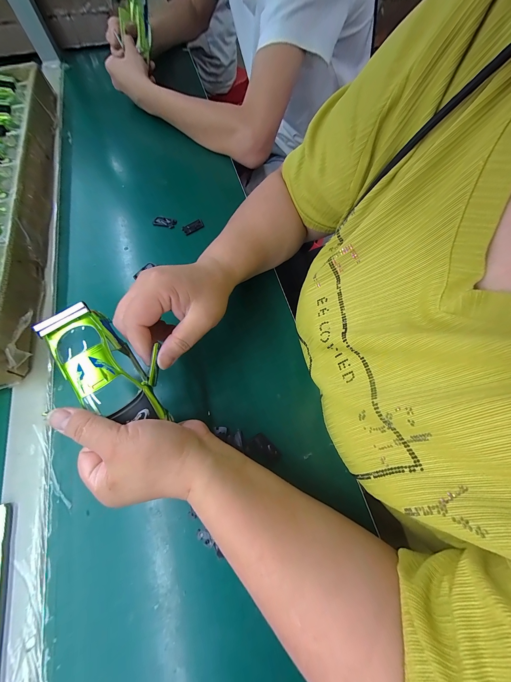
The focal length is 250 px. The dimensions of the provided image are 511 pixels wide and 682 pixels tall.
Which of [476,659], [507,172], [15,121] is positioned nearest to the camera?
[476,659]

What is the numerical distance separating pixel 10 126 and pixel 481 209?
2.383 ft

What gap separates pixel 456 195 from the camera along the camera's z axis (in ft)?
0.53

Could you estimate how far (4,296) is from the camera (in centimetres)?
28.4

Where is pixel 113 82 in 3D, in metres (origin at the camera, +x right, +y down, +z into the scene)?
(-0.273, -0.498, 0.479)

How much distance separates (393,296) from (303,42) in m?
0.47

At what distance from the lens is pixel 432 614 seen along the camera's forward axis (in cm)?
14.4

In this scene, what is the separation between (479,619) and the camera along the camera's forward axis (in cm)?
12.2

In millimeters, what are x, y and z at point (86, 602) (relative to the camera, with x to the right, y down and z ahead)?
(-146, 226, 215)

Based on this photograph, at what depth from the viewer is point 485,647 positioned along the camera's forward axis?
0.383 ft

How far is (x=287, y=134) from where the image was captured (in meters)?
0.62

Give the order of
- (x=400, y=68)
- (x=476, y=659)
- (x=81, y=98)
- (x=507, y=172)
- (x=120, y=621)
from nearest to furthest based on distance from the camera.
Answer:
(x=476, y=659) < (x=507, y=172) < (x=400, y=68) < (x=120, y=621) < (x=81, y=98)

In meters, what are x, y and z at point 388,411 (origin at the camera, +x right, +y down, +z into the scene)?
(0.088, 0.047, 0.165)

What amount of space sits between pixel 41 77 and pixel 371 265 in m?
0.74

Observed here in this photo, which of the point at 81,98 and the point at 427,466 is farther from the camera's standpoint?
the point at 81,98

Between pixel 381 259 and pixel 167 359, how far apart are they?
8.02 inches

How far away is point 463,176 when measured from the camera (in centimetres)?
15.6

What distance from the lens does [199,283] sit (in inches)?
9.11

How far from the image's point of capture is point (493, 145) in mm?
143

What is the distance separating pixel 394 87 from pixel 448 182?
0.257 ft

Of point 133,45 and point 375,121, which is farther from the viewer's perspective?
point 133,45

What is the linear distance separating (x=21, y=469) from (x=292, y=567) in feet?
0.91

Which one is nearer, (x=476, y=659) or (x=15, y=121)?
(x=476, y=659)
